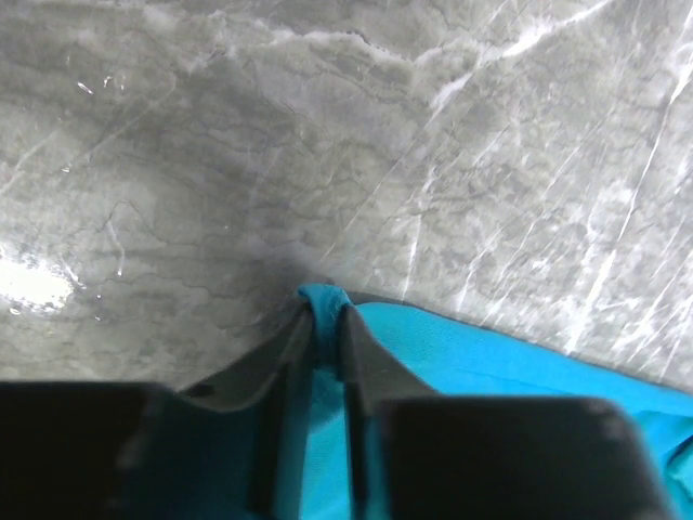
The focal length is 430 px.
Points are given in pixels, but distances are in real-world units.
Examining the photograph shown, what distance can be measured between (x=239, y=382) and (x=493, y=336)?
156mm

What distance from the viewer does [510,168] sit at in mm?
183

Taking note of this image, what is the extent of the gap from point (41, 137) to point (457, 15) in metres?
0.141

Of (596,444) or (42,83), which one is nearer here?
(596,444)

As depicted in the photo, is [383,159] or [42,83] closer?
[42,83]

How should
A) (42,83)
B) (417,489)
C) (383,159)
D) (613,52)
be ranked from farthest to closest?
(613,52), (383,159), (42,83), (417,489)

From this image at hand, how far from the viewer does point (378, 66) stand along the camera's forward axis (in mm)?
147

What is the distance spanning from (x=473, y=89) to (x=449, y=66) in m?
0.014

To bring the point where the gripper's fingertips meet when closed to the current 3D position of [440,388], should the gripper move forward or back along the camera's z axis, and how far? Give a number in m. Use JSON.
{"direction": "forward", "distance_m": 0.050}

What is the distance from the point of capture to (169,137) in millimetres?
128

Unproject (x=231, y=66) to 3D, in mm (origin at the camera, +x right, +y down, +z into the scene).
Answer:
(-35, -60, 129)

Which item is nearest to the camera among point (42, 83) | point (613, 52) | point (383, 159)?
point (42, 83)

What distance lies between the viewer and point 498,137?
0.176 metres

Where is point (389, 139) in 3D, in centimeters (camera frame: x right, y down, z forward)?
(1.6, -4.6, 15.6)

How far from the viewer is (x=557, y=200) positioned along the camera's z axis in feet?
0.655

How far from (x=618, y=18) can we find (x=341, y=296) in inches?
6.73

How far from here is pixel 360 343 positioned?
10.4 centimetres

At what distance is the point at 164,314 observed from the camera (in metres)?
0.143

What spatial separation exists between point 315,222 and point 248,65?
0.183ft

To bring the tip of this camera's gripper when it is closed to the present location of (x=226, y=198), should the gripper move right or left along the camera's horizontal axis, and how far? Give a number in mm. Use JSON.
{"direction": "left", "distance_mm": 33}

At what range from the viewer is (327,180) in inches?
5.97

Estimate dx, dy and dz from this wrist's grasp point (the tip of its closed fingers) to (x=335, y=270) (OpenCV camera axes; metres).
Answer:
(0.002, -0.015, 0.014)

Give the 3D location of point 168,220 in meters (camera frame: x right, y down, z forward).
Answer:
(-0.056, -0.013, 0.134)

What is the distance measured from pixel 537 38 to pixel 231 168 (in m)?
0.133

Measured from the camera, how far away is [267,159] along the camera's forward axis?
141mm

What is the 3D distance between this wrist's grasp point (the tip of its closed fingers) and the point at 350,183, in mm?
48

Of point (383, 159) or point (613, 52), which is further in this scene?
point (613, 52)
